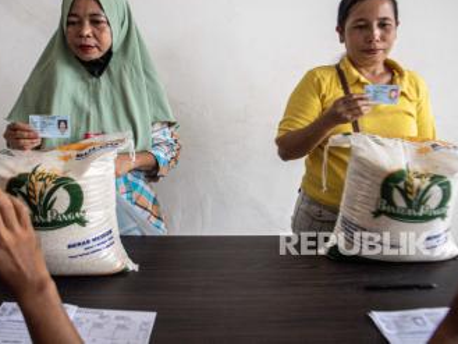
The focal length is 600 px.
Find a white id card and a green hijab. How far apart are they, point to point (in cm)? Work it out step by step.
White id card: at (50, 126), depth ≈ 134.5 cm
Green hijab: at (103, 92), depth ≈ 152.3 cm
Offset in the image plane ≈ 12.2 cm
Depth offset = 152.3 - 134.5 = 17.8 cm
Total distance = √(offset in the image plane² + depth offset²) = √(12.2² + 17.8²) = 21.6 cm
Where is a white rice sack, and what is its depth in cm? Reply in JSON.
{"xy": [70, 202], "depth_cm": 112.3}
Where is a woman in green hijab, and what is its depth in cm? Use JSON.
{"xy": [102, 98], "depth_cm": 151.9}
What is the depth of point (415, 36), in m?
1.821
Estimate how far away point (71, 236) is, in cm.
113.0
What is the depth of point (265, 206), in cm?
192.6
